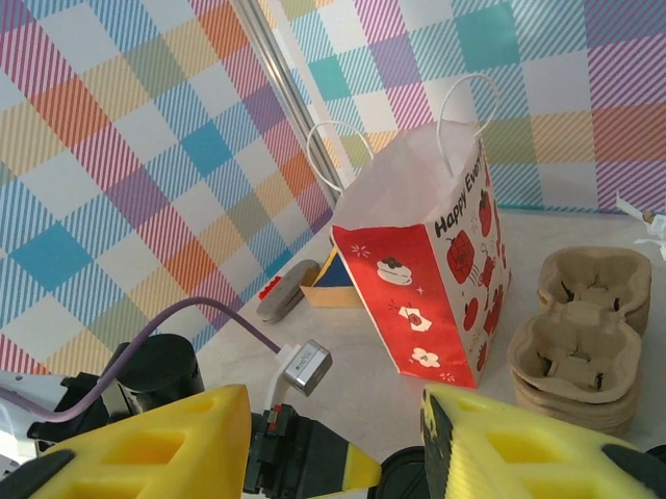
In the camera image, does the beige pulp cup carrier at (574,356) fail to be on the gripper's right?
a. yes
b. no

b

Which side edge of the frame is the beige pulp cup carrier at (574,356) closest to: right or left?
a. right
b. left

a

